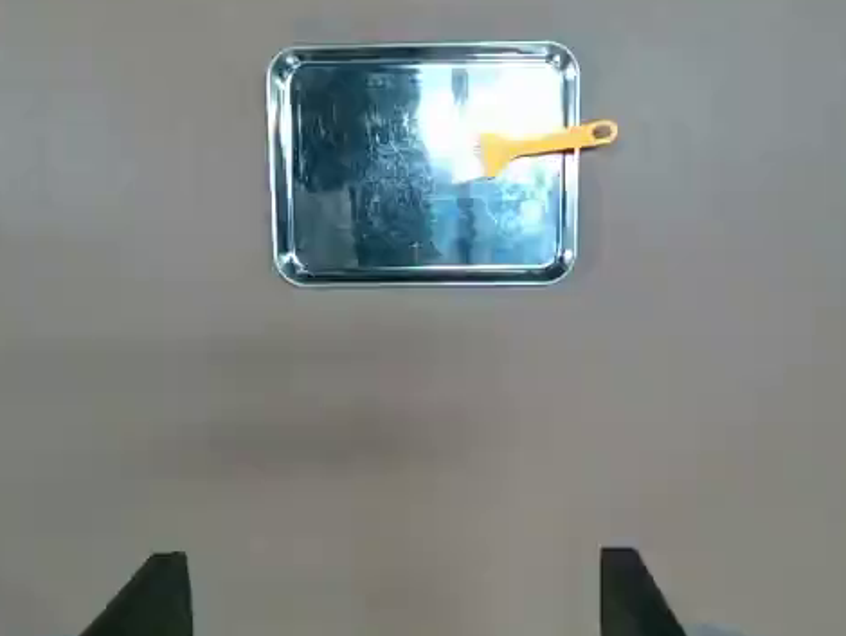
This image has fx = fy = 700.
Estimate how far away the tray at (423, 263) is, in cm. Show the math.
True span: about 26.8 cm
Edges: (270, 163), (576, 163)
Apparent span = 576 - 270 = 306 px
Distance = focal length * true span / apparent span = 700 * 26.8 / 306 = 61.3 cm
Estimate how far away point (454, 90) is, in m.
0.605
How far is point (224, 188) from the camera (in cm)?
62.4
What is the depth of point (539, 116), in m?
0.606
